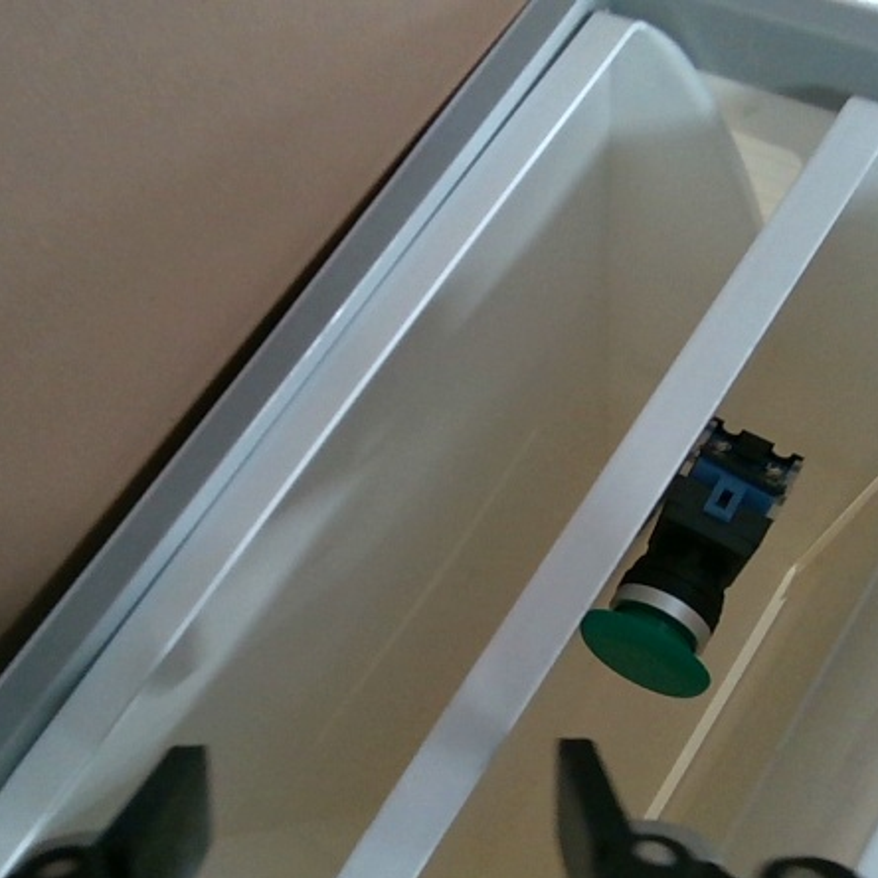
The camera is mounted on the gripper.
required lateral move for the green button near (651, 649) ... right
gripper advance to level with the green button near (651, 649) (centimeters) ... 5.0
